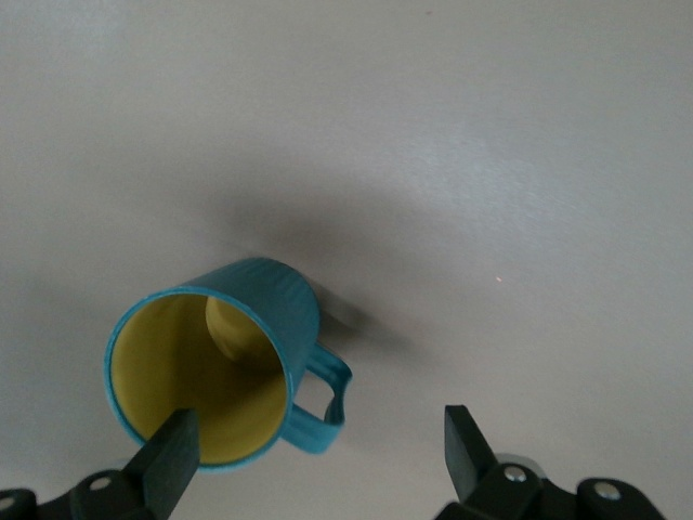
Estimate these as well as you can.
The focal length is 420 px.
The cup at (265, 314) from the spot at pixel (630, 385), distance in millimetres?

~219 mm.

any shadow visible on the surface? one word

Yes

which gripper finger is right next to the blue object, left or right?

the left one

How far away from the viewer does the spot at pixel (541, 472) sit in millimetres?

~260 mm.

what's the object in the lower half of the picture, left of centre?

It's a mug lying on its side.

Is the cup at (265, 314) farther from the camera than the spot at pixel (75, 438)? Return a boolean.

False

